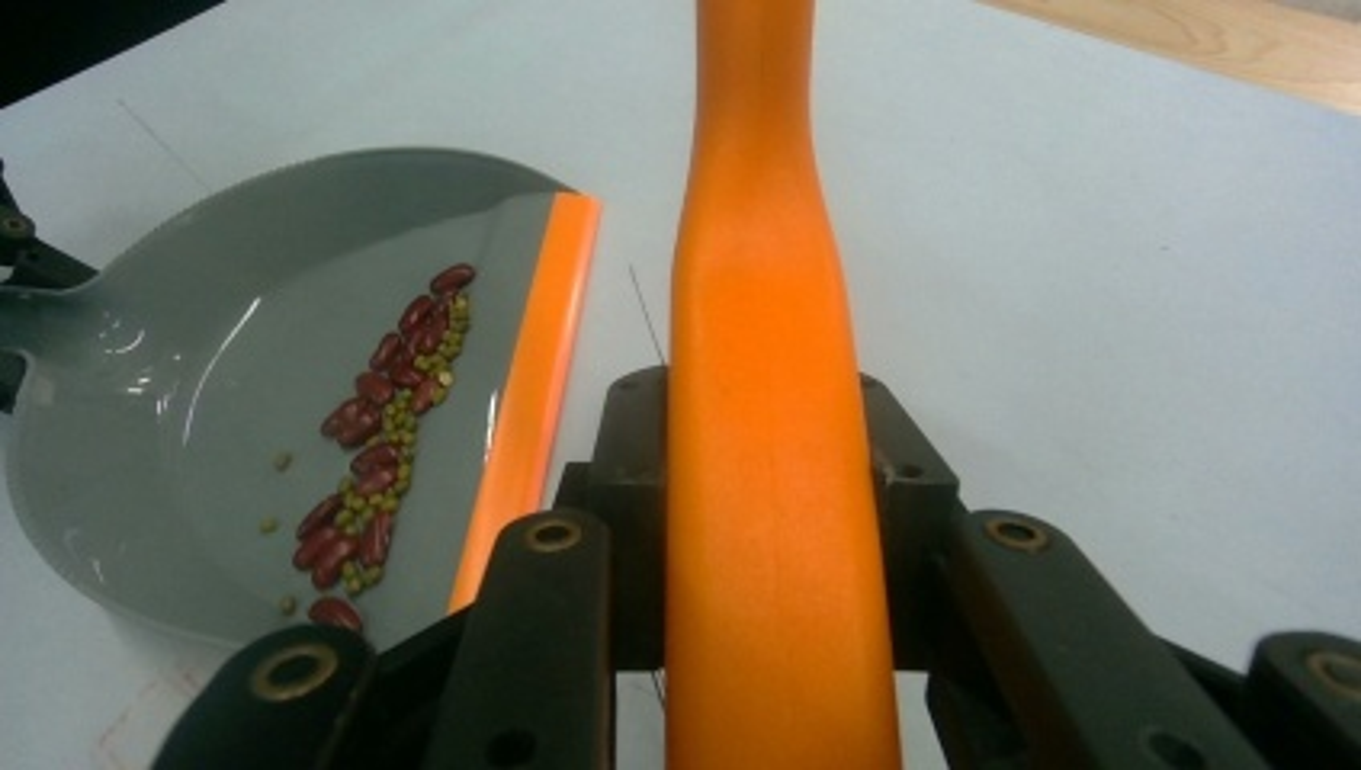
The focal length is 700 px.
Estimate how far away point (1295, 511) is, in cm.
17.3
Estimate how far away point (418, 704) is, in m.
0.065
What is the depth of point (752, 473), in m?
0.078
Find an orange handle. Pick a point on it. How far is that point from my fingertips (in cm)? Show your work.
Where the fingertips would meet: at (734, 438), depth: about 11.2 cm
Orange handle: at (778, 617), depth: about 7.0 cm
Ahead = object depth - fingertip depth = 7.0 - 11.2 = -4.2 cm
Right of the fingertips: about 0.1 cm
Down from the fingertips: about 1.5 cm
Straight-line distance = sqrt(ahead^2 + right^2 + down^2) = sqrt((-4.2)^2 + 0.1^2 + 1.5^2) = 4.5 cm
